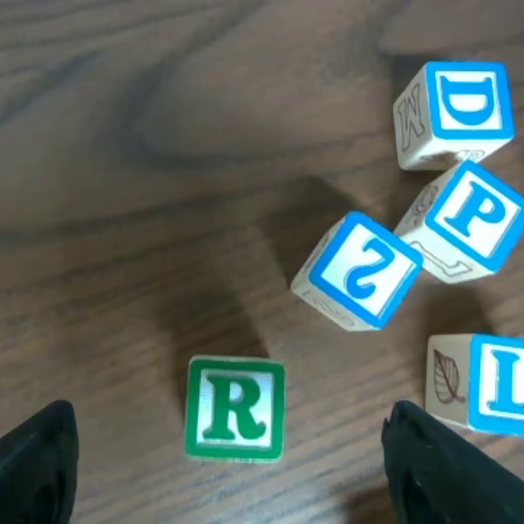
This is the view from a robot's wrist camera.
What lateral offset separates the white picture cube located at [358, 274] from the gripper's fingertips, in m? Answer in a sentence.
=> Measured sideways from the fingers, the position of the white picture cube located at [358, 274] is 0.043 m right.
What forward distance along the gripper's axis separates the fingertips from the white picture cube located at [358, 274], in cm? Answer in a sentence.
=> Along where the gripper points, the separation between its tips and the white picture cube located at [358, 274] is 6.6 cm.
